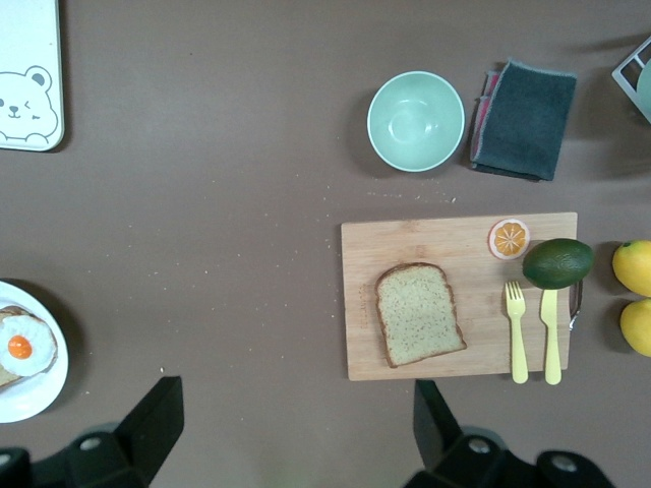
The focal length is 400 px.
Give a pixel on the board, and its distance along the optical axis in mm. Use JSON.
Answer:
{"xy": [432, 346], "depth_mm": 561}

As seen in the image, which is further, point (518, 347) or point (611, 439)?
point (611, 439)

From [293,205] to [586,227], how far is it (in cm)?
41.8

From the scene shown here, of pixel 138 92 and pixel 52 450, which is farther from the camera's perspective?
pixel 52 450

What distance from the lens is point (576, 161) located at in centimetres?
54.0

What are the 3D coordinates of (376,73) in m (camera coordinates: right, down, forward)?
(0.065, -0.229, 0.523)

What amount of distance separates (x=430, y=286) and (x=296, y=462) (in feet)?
1.185

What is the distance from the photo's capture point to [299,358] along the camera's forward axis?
59.8cm

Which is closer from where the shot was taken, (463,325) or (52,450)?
(463,325)

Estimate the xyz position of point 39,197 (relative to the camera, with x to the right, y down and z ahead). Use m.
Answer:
(-0.413, -0.069, 0.557)

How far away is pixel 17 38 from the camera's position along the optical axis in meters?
0.515

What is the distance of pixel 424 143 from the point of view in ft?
1.715

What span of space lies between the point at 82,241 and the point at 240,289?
0.784ft

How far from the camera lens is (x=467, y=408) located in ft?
2.000

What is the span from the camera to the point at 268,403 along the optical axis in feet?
2.008

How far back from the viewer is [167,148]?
543 mm

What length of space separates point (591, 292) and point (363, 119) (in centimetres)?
41.7

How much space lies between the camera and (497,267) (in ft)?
1.824
